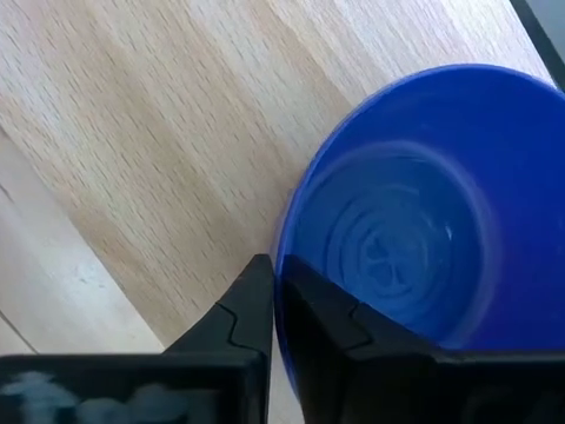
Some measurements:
Depth-wise, of the surface at (21, 60) and the surface at (334, 332), the nearer is the surface at (334, 332).
The surface at (153, 20) sits 0.131 m from the camera.
The vector from the surface at (334, 332) to the surface at (484, 57) has a length of 0.156 m.
The estimated distance from the surface at (131, 78) to the surface at (153, 20) is 0.022 m.
The surface at (171, 322) lies at a distance from the surface at (21, 60) of about 0.102 m.
